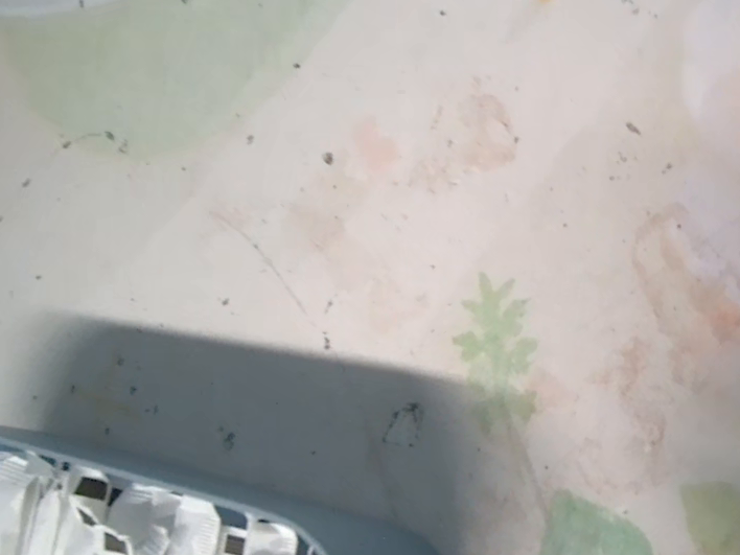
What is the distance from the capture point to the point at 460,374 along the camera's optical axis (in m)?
0.18

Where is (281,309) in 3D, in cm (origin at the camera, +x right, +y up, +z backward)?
(-2.2, -0.9, -21.9)

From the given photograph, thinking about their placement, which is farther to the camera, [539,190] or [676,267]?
[539,190]

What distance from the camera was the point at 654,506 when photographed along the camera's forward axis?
140 millimetres

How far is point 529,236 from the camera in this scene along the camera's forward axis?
17.1cm

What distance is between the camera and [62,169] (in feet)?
0.96

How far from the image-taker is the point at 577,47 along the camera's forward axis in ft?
0.56

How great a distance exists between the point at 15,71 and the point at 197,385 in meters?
0.15

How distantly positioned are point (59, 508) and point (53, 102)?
5.26 inches

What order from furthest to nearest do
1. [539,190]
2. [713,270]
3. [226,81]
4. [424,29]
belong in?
[226,81], [424,29], [539,190], [713,270]

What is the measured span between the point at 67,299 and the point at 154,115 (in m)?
0.06

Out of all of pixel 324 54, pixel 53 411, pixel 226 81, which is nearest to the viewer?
pixel 324 54

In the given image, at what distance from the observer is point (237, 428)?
0.728 ft

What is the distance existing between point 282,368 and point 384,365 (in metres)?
0.04

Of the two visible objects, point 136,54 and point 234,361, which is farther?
point 136,54

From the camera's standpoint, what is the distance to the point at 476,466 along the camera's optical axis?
0.559 feet

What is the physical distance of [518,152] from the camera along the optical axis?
17.7 centimetres

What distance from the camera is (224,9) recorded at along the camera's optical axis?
25.3 centimetres

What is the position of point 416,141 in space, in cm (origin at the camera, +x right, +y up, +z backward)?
(1.4, 3.3, -19.8)

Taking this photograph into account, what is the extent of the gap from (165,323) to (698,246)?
167mm

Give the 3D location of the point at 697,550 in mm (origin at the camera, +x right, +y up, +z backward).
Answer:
(67, -54, -132)

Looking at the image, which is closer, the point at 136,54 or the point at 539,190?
the point at 539,190

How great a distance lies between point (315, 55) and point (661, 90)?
4.21 inches
